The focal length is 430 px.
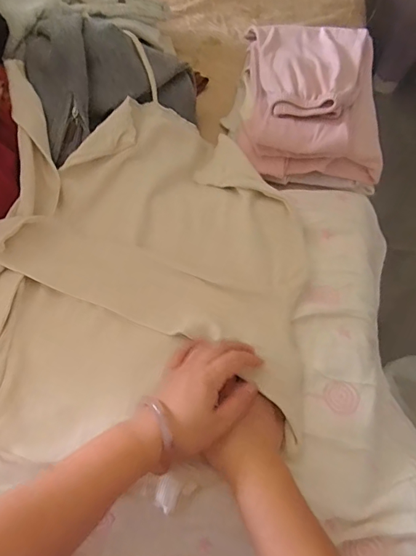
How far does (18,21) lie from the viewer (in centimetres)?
64.4

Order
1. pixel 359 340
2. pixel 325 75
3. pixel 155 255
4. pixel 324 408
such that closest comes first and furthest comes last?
pixel 324 408
pixel 359 340
pixel 155 255
pixel 325 75

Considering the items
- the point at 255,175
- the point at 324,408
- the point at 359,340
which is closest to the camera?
the point at 324,408

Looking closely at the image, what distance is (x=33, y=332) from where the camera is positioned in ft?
1.640

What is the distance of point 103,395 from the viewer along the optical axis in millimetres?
451

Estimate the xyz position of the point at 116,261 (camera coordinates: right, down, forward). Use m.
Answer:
(-0.118, -0.021, 0.552)

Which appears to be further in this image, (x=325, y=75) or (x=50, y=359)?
(x=325, y=75)

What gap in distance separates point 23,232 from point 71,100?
0.206m

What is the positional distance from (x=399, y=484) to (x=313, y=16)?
99.5cm

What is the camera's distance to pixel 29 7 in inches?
25.18

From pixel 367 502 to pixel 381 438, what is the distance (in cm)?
7.0

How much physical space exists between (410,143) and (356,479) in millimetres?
1160

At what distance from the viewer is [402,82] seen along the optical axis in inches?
59.72

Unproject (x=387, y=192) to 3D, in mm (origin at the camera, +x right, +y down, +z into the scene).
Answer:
(535, -256, 1282)

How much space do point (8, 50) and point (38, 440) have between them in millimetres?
572

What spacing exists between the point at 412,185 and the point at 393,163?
0.093 meters

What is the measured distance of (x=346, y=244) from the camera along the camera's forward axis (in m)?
0.577

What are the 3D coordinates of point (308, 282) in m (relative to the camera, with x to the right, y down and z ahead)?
(0.127, 0.005, 0.543)

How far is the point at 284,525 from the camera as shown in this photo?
0.348 m

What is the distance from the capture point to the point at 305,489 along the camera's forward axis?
41.9 cm

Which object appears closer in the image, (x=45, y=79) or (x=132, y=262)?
(x=132, y=262)

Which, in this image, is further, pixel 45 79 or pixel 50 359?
pixel 45 79

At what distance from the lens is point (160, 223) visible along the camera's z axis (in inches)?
23.15
